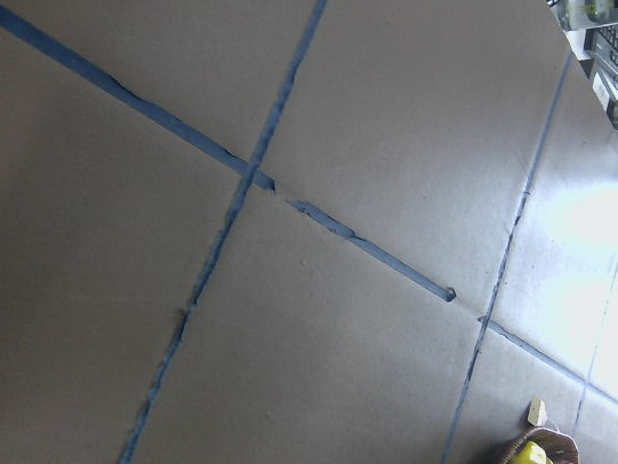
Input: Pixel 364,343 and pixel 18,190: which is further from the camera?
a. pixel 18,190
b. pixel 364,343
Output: b. pixel 364,343
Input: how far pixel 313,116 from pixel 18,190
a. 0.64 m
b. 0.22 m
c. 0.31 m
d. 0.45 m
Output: b. 0.22 m
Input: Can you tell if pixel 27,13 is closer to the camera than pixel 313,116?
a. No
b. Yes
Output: b. Yes
